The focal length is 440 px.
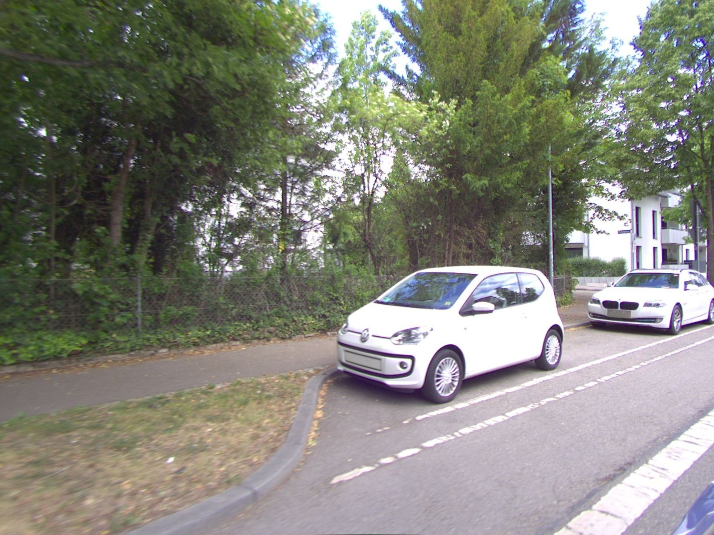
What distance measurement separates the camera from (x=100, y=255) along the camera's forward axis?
657cm

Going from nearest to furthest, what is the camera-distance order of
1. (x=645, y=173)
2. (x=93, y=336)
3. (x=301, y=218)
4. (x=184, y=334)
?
(x=93, y=336) → (x=184, y=334) → (x=301, y=218) → (x=645, y=173)

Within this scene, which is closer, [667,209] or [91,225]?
[91,225]

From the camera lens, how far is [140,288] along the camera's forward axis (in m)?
6.98

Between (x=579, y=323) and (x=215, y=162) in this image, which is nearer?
(x=215, y=162)

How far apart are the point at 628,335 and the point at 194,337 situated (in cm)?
861

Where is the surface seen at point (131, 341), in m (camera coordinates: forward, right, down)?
(6.54, -3.26, 1.03)

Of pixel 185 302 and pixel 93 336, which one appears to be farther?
pixel 185 302

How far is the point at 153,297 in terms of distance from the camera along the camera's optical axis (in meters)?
8.07

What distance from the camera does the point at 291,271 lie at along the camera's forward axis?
27.1 ft

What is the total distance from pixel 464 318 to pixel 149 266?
459 cm

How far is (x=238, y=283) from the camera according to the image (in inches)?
299

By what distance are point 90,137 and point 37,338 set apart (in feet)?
11.5

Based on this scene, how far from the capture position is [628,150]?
14.6 m

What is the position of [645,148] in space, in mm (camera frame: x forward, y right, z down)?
(14620, 9738, -3882)

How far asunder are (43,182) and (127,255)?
2772mm

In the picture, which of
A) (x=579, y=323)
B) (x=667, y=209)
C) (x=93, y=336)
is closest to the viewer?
(x=93, y=336)

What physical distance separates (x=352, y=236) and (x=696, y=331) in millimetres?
8167

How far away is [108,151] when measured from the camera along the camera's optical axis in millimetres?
7502

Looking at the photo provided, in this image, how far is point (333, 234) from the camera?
912cm

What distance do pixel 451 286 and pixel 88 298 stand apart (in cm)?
532

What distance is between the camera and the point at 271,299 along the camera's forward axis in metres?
8.43

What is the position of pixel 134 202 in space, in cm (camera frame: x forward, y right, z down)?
(783, -386, -109)
